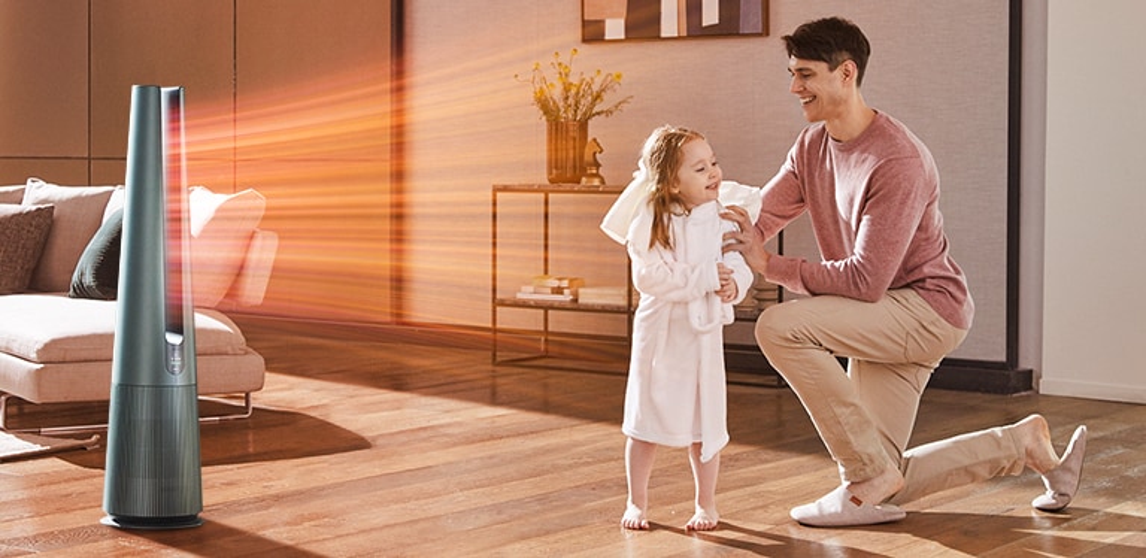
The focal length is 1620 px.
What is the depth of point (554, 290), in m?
7.043
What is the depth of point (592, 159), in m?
6.906
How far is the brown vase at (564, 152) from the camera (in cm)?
692.6
